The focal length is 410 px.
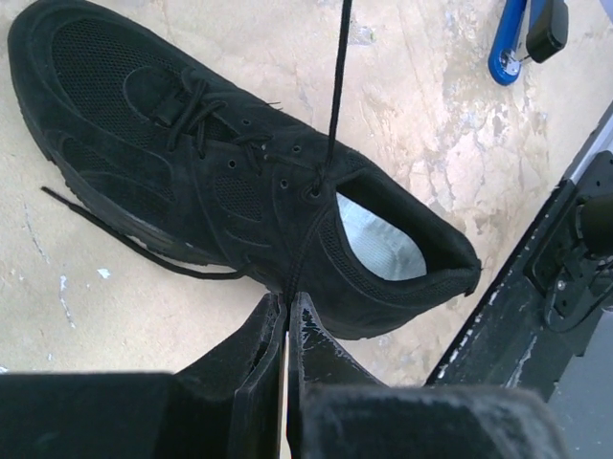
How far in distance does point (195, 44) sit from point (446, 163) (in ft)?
0.755

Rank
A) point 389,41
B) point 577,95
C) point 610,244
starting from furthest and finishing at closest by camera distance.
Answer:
point 577,95, point 610,244, point 389,41

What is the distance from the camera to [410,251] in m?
0.260

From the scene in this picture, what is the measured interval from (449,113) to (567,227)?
0.172 meters

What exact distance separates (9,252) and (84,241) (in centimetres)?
3.8

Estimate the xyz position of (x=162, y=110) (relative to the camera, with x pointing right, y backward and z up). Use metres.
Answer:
(-0.072, -0.206, 0.059)

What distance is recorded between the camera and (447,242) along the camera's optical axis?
8.59 inches

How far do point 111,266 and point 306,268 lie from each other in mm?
122

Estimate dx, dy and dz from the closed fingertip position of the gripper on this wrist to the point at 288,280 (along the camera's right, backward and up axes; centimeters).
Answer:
(-0.3, -7.5, -0.1)

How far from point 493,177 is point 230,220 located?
0.287 meters

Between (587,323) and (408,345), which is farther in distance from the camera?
(587,323)

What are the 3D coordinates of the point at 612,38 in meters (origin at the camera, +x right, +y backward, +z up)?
(0.385, -0.511, 0.240)

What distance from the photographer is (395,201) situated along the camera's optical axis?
0.774 ft

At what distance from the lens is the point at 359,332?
0.263 metres

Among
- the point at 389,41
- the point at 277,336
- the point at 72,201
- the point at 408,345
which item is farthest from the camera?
the point at 389,41

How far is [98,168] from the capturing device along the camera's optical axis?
0.210 m

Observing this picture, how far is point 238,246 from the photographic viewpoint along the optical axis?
0.713 ft

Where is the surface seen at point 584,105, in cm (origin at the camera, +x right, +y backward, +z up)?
(32.2, -47.0, 14.3)

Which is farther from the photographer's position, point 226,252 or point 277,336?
point 226,252

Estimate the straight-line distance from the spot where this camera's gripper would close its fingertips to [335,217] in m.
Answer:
0.067

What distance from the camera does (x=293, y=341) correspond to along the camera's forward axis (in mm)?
96

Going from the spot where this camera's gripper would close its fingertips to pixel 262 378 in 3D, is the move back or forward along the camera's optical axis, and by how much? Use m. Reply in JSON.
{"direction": "back", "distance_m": 0.074}

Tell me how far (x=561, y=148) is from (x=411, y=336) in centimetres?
28.3

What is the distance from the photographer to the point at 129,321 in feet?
0.814

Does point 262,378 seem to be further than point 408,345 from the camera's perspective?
No

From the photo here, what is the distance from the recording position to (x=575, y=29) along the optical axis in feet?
1.574

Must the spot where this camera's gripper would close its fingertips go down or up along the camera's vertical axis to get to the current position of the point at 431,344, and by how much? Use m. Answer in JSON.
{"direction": "down", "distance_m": 0.069}
